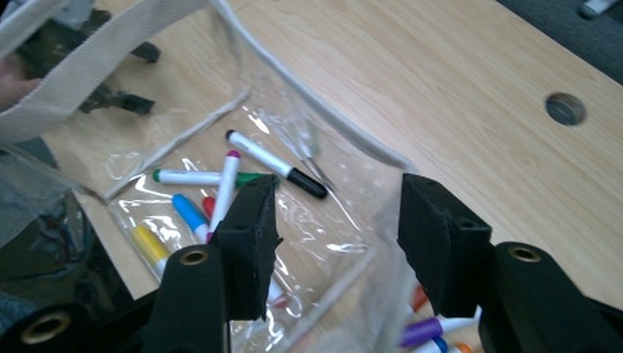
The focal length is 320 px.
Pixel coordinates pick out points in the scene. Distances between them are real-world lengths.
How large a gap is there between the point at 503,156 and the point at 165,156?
1.272ft

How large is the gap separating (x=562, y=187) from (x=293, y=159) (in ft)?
0.988

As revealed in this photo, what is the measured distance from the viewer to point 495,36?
43.9cm

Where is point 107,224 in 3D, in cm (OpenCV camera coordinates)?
(-21.3, 5.0, 33.3)

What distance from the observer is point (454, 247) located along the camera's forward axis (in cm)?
7.1

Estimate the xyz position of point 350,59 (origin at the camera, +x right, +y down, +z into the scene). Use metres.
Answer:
(0.052, -0.154, 0.421)

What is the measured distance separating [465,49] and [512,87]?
0.080 meters

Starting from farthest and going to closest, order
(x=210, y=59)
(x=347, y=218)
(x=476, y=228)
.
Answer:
(x=210, y=59) > (x=347, y=218) > (x=476, y=228)

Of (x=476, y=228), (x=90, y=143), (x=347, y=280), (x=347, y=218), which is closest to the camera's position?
(x=476, y=228)

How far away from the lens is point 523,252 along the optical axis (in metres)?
0.068

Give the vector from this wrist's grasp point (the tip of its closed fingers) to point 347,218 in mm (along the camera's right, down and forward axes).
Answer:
(30, 38, 224)

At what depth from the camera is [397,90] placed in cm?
40.1

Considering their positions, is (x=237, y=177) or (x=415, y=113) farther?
(x=415, y=113)

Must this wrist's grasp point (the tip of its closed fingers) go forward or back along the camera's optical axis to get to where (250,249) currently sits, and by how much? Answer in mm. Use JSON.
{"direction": "back", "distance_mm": 42}

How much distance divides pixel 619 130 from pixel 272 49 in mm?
439

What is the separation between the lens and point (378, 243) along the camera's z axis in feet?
1.067

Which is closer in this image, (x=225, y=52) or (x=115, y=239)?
(x=115, y=239)

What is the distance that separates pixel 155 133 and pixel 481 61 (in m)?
0.425

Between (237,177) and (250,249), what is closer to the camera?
(250,249)

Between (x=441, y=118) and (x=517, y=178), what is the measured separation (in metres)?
0.108

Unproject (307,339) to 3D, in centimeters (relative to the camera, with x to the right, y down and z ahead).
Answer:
(-0.3, 15.0, 29.3)

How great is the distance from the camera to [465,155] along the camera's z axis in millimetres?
367

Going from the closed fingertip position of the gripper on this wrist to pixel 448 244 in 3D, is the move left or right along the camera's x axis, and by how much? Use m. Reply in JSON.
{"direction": "right", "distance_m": 0.022}

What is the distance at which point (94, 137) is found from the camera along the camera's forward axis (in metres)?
0.372

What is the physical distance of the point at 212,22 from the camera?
447 mm

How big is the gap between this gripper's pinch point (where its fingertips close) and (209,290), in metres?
0.062

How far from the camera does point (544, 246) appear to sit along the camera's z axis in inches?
12.88
